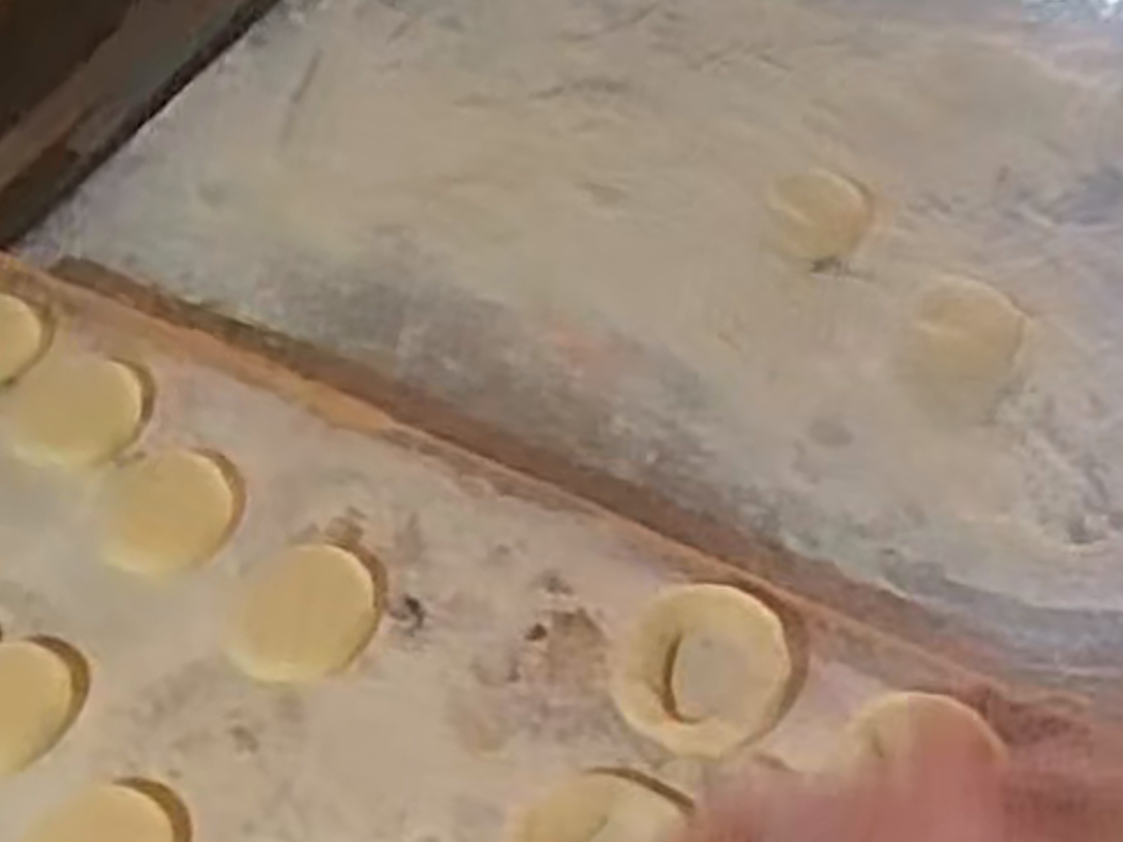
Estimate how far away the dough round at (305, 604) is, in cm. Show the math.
Edge pixels: (230, 614), (382, 614)
Actual size ~ 5.4 cm
Apparent size = 382 - 230 = 152 px
Focal length ~ 1520 px
Depth = focal length * actual size / apparent size = 1520 * 5.4 / 152 = 54.0 cm
